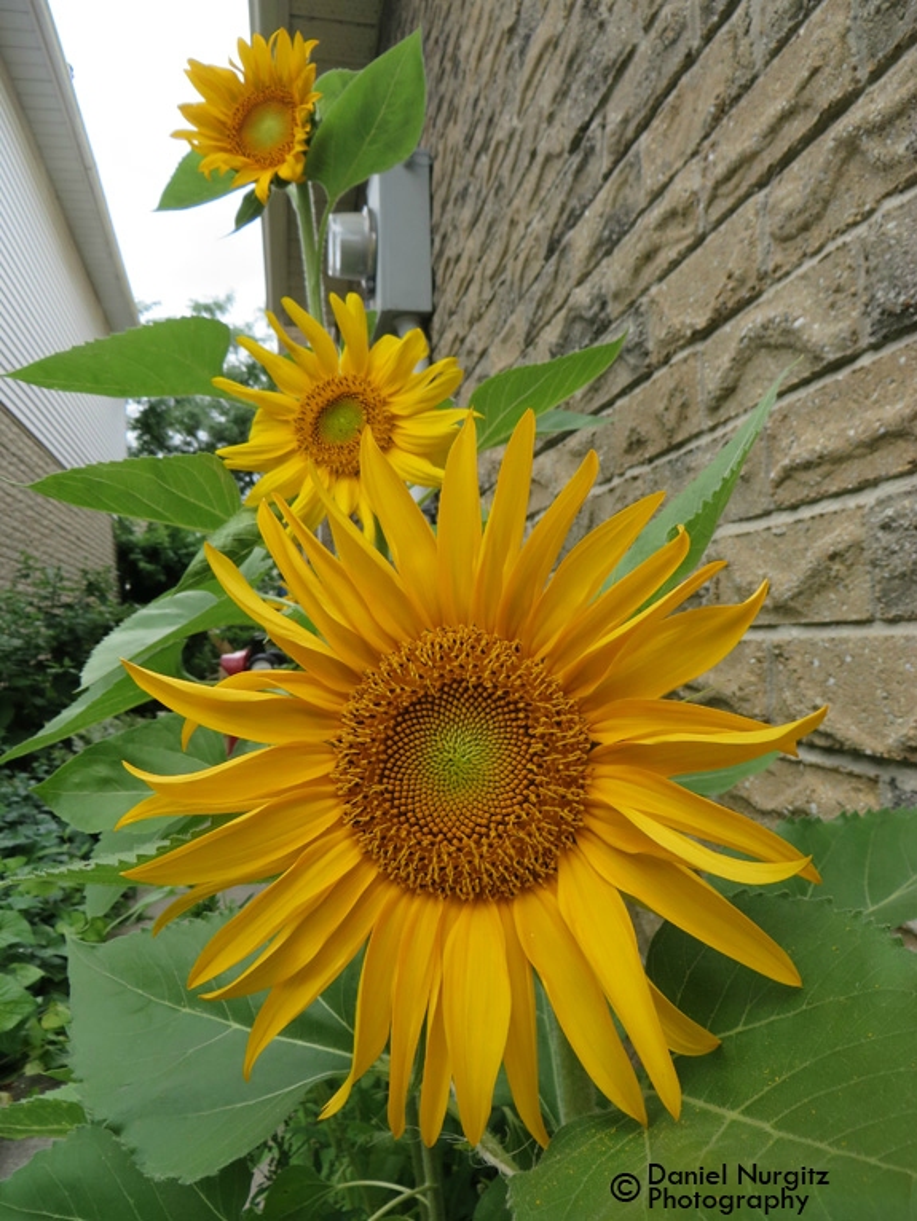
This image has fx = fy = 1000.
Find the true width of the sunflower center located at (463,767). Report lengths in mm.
90 millimeters
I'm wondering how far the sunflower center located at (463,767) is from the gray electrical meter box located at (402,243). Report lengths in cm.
193 centimeters
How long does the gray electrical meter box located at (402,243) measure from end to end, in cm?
38 centimeters
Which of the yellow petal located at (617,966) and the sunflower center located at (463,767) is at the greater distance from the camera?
the sunflower center
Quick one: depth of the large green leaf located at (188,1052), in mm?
406 millimeters
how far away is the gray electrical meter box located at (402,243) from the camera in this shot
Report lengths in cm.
210 centimeters
